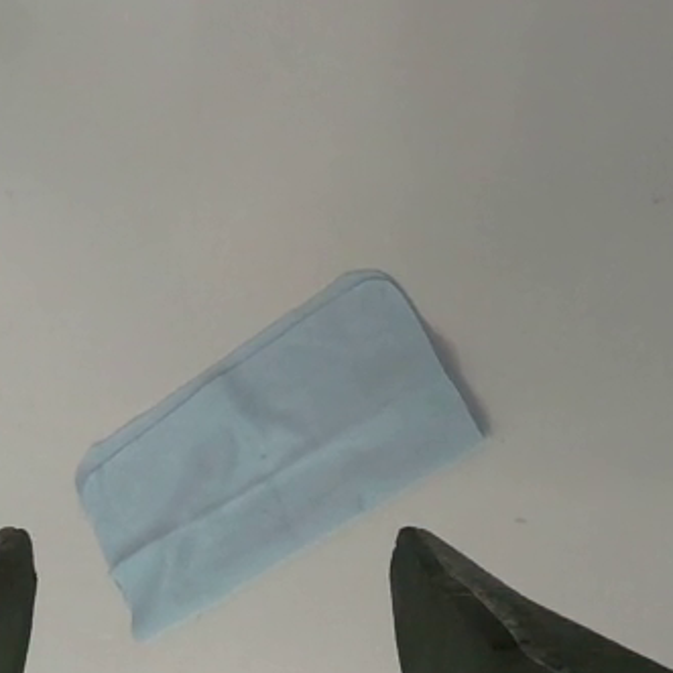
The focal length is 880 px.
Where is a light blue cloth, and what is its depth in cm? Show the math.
Pixel: (324, 417)
Opposite edges: (212, 370), (315, 540)
Span in pixels = sqrt((315 - 212)**2 + (540 - 370)**2) = 199 px
Actual span ~ 6.7 cm
Depth = focal length * actual span / span in pixels = 880 * 6.7 / 199 = 29.6 cm
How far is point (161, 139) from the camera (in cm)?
31.2
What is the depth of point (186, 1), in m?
0.311
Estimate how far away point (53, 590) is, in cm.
32.3
